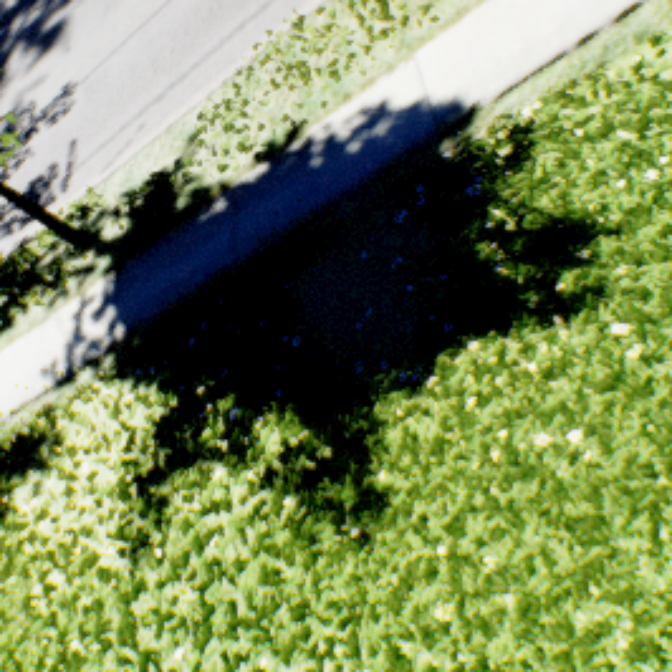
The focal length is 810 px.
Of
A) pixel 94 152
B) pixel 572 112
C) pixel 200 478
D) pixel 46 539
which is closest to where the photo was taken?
pixel 572 112

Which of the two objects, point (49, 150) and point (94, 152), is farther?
point (49, 150)

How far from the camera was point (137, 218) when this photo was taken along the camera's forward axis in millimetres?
9115

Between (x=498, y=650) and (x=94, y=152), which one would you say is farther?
(x=94, y=152)

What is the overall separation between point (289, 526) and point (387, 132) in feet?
10.9

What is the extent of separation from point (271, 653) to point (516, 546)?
1.53 meters

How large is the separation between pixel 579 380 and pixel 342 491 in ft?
5.10

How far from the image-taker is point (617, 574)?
12.9 feet

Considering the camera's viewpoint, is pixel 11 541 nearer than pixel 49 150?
Yes

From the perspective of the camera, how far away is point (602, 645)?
3863 millimetres

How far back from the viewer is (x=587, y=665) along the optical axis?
3834 mm

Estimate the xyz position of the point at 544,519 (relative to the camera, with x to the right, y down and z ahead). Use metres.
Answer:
(0.93, 0.80, 4.28)

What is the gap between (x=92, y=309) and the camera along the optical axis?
8.82 metres

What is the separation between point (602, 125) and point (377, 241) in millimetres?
1775

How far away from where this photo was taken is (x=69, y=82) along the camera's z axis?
13.7m

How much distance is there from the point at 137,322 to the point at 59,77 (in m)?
8.51

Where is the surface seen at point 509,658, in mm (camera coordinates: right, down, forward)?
(698, 1330, 4062)

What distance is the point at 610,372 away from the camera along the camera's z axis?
4425 mm

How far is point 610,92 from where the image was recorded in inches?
217

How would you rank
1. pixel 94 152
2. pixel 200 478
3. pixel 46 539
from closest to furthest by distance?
pixel 200 478 → pixel 46 539 → pixel 94 152

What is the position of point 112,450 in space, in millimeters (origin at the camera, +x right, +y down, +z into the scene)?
(-2017, 975, 7318)

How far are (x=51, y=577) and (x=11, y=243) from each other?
21.1 feet

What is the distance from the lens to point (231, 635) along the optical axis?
5193 millimetres
